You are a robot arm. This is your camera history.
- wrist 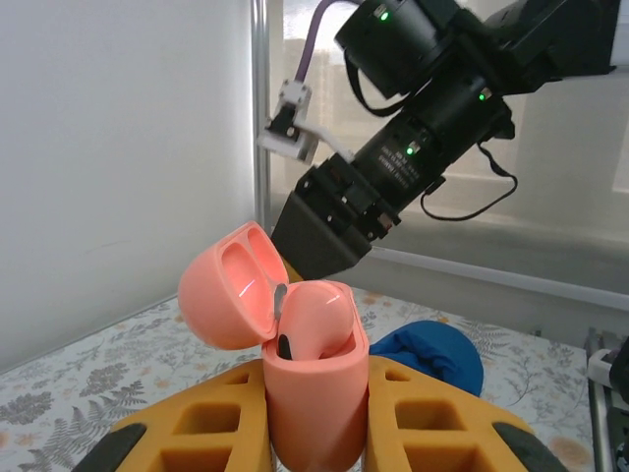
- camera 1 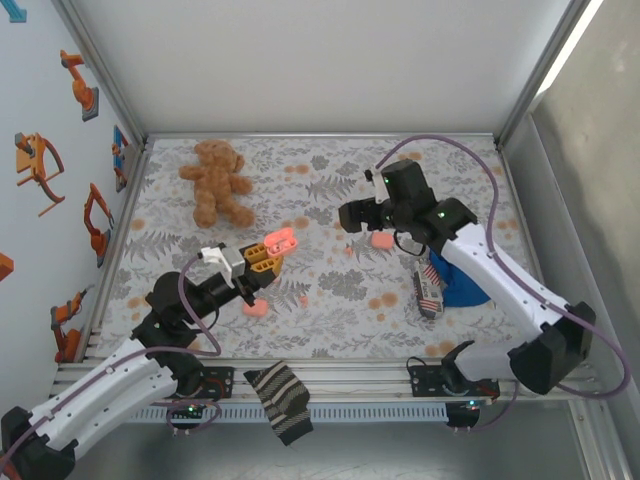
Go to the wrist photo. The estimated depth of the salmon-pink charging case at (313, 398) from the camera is 7 centimetres.
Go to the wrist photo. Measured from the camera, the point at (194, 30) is 77 centimetres away.
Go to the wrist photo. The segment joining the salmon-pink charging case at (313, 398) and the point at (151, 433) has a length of 3 centimetres.
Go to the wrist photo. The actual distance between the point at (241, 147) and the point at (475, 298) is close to 64 centimetres.
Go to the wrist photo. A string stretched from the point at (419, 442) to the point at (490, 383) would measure 57 centimetres.
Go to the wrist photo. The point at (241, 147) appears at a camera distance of 94 centimetres.
